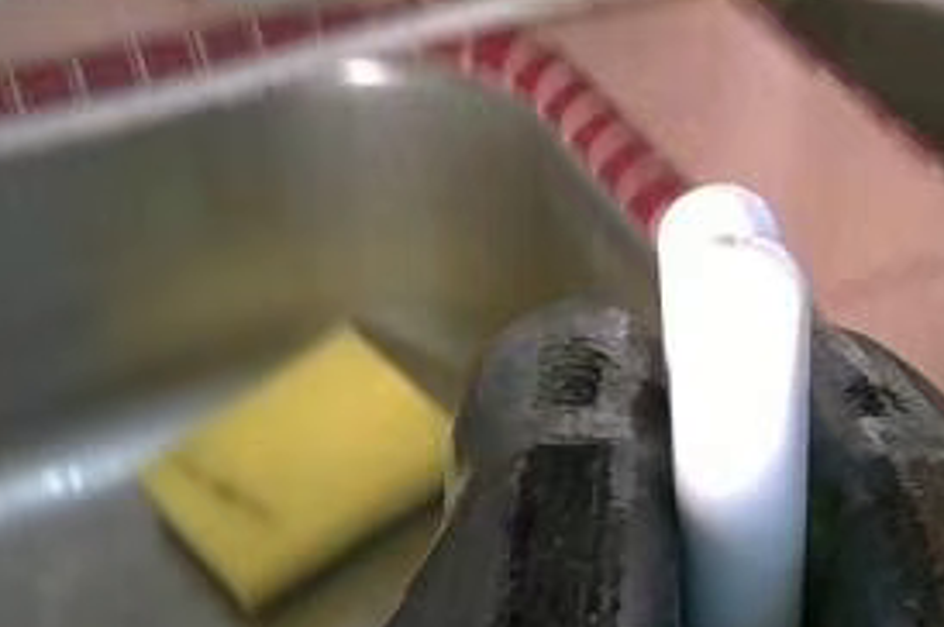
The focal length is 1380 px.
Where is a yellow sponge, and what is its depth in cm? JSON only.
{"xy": [329, 453], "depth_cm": 47.5}
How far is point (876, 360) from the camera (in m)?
0.089
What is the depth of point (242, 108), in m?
0.441
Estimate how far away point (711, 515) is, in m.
0.076
